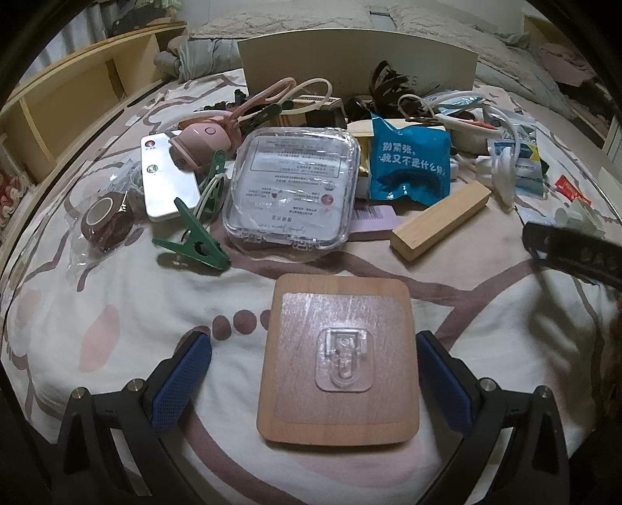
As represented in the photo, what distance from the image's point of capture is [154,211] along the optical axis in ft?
0.412

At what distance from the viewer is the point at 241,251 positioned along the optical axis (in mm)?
133

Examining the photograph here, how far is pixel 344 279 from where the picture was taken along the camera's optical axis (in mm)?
106

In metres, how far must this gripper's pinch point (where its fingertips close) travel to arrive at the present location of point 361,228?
0.064

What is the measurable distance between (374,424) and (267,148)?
5.98 inches

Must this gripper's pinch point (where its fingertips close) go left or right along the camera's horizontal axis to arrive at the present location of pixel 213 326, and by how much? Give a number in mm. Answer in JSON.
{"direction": "left", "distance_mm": 46}

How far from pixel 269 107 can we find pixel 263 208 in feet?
0.284

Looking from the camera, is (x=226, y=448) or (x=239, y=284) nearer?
(x=226, y=448)

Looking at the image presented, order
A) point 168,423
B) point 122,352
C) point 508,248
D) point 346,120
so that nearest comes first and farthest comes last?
point 168,423, point 122,352, point 508,248, point 346,120

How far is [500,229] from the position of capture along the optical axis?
12.9 centimetres

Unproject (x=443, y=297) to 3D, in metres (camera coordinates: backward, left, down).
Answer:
(-0.107, -0.069, 0.016)

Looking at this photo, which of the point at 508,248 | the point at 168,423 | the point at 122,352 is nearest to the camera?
the point at 168,423

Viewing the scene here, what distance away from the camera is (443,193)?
0.464ft

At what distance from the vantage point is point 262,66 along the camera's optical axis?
20.1cm

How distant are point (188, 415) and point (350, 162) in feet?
0.507

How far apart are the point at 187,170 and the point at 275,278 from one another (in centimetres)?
10.5

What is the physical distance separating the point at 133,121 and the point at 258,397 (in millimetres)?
495

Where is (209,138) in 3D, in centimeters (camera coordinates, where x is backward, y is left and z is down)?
(-14.6, 7.2, -9.3)

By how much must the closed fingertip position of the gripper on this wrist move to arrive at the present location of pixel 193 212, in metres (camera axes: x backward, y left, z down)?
(-0.001, 0.070, -0.068)

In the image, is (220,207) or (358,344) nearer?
(358,344)

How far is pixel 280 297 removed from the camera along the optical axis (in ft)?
0.335

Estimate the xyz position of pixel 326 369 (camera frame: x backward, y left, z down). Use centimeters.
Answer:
(-8.4, -0.7, 3.9)

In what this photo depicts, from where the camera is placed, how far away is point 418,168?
0.442 ft

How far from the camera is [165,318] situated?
10.8 cm

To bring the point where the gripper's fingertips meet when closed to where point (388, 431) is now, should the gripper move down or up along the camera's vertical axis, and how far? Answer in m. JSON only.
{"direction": "down", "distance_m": 0.026}

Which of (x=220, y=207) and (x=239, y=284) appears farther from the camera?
(x=220, y=207)

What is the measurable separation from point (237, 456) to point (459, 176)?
24.2 cm
